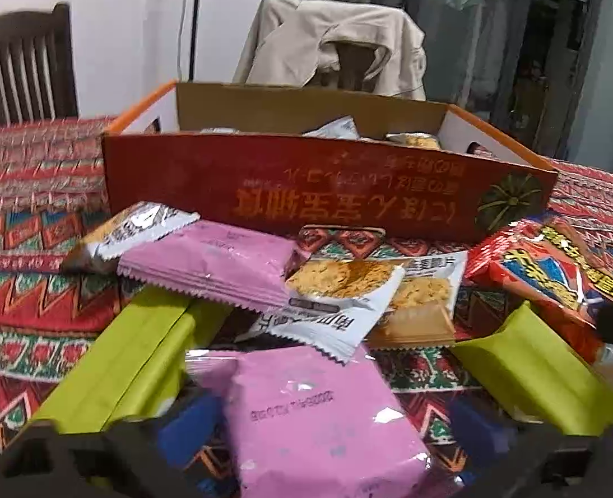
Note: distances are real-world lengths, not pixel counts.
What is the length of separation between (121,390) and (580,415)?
0.174 m

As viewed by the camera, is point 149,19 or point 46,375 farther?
point 149,19

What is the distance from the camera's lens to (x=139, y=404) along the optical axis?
129 mm

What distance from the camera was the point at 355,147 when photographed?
24.5cm

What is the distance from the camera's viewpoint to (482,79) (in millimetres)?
1982

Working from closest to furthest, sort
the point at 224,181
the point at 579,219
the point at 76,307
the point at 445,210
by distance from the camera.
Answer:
the point at 76,307 < the point at 224,181 < the point at 445,210 < the point at 579,219

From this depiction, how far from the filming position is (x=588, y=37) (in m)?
1.661

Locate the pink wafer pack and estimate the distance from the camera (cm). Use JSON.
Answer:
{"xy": [325, 427], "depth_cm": 12.7}

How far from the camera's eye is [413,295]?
0.183 m

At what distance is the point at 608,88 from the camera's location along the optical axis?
180.6 centimetres

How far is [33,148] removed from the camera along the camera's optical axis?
41.8cm

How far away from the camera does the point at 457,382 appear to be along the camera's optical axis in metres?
0.173

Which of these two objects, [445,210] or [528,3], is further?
[528,3]

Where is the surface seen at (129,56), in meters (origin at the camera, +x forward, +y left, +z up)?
(1.430, 0.704, 0.777)

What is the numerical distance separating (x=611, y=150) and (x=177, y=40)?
8.043 feet

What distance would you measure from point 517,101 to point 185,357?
3817 millimetres

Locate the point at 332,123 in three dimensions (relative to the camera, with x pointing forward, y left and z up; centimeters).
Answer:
(44.5, -2.7, 13.8)

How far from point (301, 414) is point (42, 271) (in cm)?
18.5
